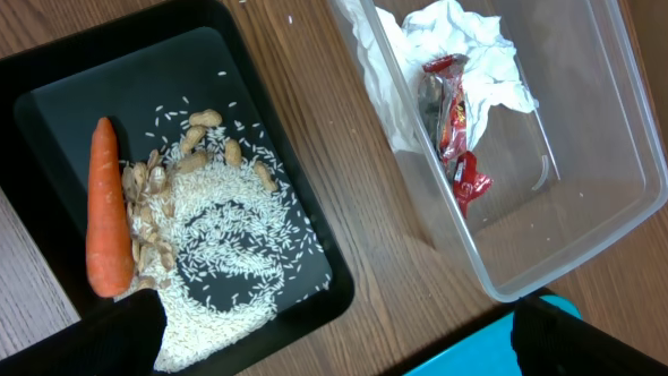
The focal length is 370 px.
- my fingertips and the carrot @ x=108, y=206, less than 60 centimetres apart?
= yes
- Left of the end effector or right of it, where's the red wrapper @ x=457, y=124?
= right
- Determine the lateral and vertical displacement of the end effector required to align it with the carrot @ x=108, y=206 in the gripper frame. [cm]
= 17.1 left; 6.4 down
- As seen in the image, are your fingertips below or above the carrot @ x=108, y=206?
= below
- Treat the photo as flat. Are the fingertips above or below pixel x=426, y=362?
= above
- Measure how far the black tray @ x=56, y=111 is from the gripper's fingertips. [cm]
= 29.5
